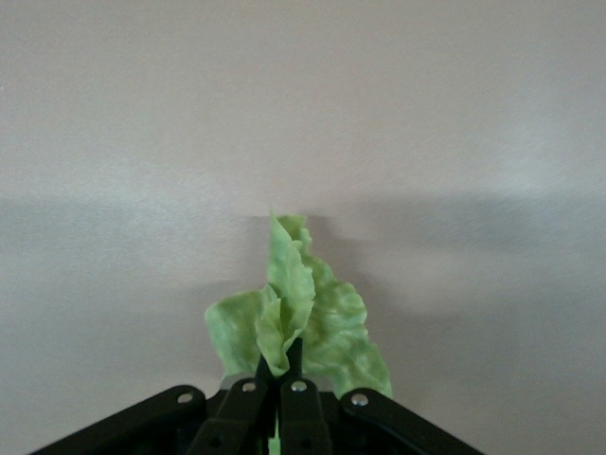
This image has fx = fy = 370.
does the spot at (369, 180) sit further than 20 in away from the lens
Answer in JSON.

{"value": false}

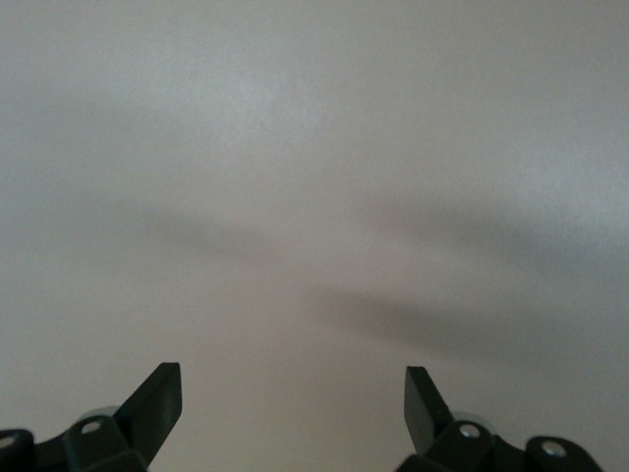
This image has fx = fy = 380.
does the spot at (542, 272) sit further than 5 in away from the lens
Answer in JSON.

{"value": true}

